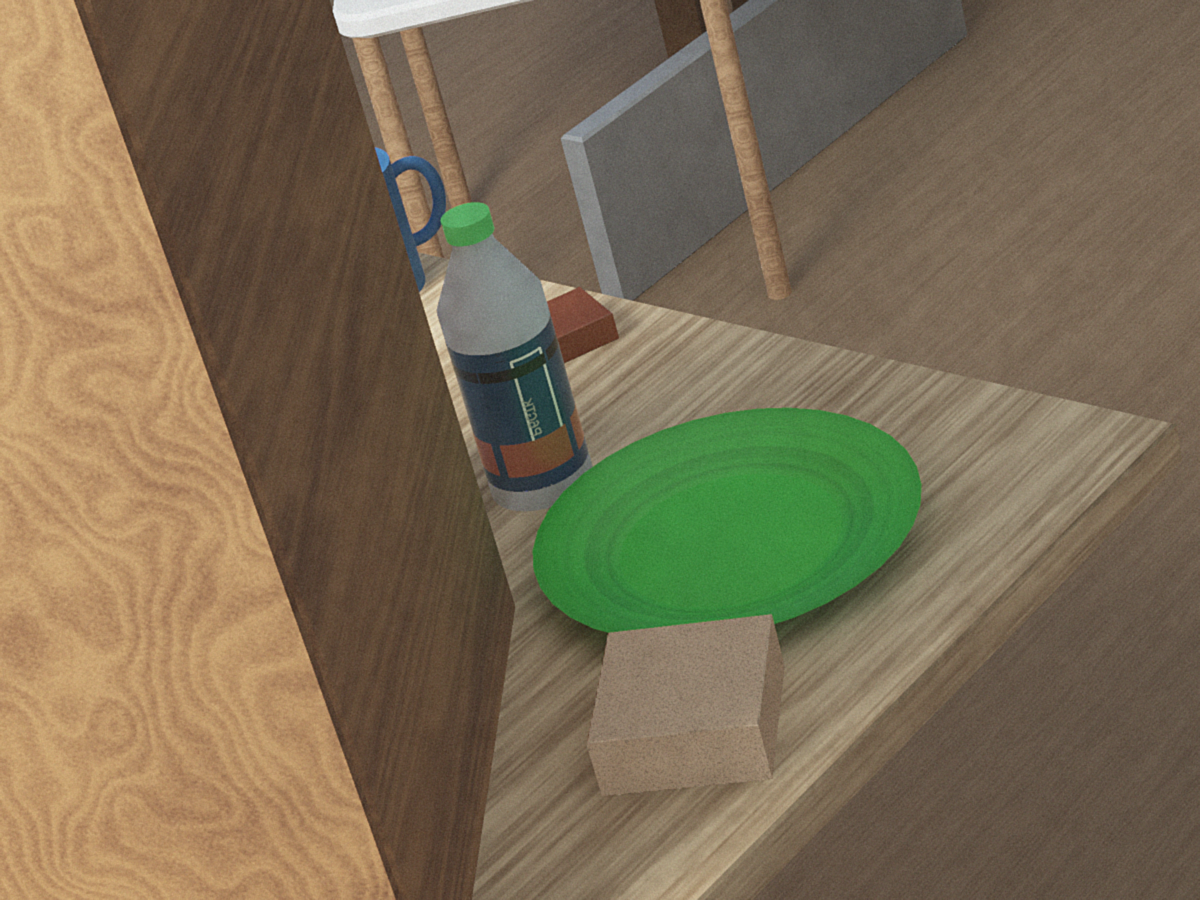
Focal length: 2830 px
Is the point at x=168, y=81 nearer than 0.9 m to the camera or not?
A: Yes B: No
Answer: B: No
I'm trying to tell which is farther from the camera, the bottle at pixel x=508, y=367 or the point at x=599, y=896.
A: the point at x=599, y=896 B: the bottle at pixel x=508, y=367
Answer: B: the bottle at pixel x=508, y=367
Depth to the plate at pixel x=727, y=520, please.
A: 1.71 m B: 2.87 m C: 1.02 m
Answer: A: 1.71 m
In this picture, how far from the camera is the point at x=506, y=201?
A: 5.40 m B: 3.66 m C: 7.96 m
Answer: B: 3.66 m
